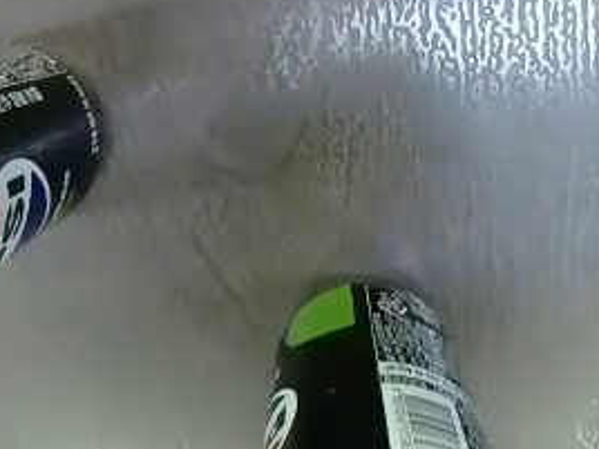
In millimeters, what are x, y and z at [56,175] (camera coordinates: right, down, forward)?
(-56, -12, 181)

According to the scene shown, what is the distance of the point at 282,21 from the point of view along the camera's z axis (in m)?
0.209

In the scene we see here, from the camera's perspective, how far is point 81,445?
0.822ft

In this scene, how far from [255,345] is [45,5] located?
0.115 meters

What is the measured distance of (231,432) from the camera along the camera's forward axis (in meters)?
0.246

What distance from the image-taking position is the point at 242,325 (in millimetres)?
235

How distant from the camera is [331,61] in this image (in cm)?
21.1

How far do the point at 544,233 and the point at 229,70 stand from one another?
9.8cm

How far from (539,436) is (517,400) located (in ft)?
0.052

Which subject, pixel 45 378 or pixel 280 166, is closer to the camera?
pixel 280 166

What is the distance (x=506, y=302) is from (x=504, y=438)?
0.046 meters

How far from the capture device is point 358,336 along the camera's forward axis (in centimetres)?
19.0

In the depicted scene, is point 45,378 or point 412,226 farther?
point 45,378

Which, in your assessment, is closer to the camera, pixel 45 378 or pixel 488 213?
pixel 488 213

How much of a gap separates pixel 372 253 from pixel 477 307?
0.035 metres

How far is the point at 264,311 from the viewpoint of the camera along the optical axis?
0.766ft

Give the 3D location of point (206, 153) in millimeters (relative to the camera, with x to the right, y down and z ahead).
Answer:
(-25, -20, 220)

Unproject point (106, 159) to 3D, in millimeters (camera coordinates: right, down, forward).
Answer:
(-54, -18, 222)

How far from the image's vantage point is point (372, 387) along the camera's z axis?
0.162 meters

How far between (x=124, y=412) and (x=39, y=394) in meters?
0.029

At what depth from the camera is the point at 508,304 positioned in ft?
0.750
